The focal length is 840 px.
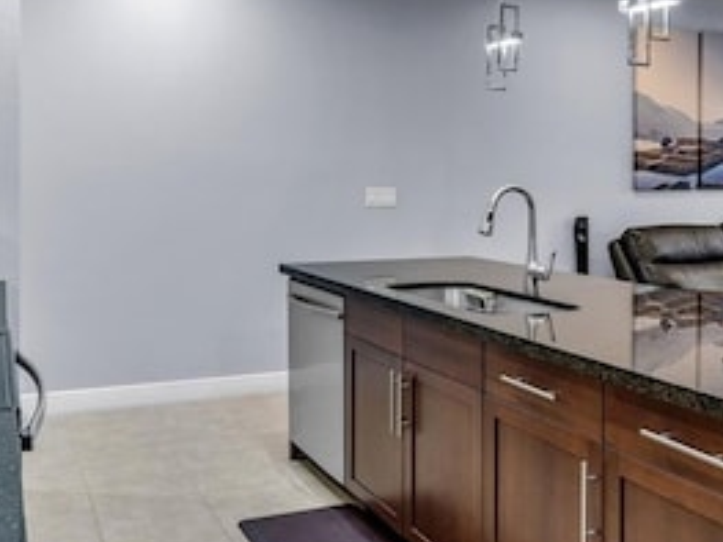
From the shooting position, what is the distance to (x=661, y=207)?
6.62 metres

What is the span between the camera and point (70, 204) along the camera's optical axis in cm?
466

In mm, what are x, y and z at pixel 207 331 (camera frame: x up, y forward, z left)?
(-341, 5099, 928)

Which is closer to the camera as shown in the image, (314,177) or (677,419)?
(677,419)

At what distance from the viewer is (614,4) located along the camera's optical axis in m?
6.24

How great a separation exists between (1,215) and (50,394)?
1637 millimetres

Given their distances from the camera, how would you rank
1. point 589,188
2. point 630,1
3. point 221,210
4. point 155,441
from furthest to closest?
point 589,188, point 221,210, point 155,441, point 630,1

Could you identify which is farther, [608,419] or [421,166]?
[421,166]

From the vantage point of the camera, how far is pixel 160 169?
4878 mm

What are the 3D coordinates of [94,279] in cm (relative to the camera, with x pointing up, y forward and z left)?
(-3, 476, 152)

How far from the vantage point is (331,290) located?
3436 millimetres

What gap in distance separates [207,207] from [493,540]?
10.0ft

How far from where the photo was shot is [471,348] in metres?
2.54

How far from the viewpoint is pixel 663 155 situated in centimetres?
653

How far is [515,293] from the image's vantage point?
3095mm

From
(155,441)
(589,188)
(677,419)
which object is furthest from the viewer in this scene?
(589,188)

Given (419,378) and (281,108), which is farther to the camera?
(281,108)

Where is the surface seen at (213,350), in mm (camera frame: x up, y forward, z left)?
(-455, 5124, 897)

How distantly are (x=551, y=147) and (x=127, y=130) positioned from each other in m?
3.06

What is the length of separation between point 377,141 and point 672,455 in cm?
391

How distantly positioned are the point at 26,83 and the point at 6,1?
4.19 ft

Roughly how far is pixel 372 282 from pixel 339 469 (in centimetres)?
79

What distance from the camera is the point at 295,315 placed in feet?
12.7
